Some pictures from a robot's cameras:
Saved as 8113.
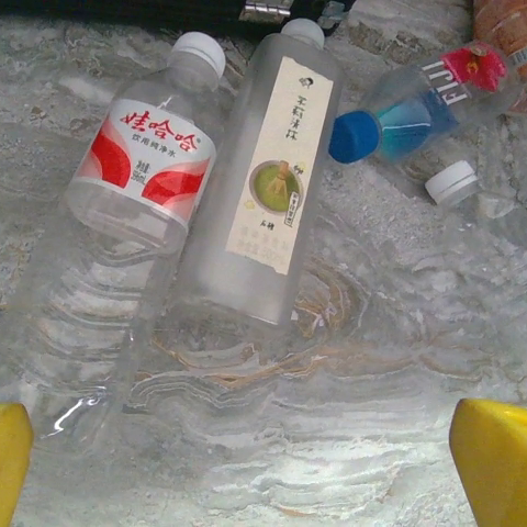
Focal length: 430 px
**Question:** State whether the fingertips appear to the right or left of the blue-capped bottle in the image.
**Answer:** Left

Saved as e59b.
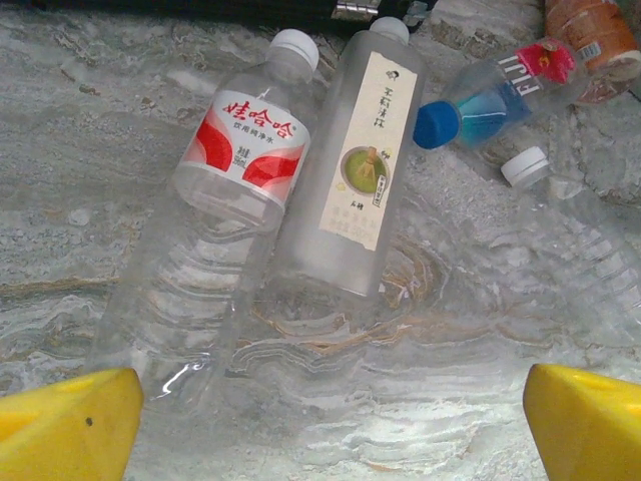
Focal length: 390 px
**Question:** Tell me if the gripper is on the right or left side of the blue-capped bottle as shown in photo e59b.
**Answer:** Left

